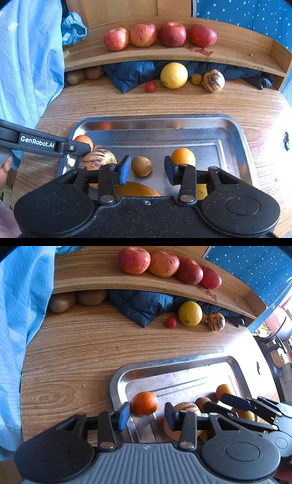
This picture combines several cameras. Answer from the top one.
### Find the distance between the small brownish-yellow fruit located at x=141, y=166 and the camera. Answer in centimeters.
16.8cm.

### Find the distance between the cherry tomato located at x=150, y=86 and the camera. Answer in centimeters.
27.2cm.

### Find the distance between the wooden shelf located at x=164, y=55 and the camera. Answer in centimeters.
25.6cm.

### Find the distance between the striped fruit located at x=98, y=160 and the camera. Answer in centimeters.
15.2cm.

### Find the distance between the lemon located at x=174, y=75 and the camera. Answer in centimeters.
24.8cm.

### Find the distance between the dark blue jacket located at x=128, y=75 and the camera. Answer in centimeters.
28.3cm.

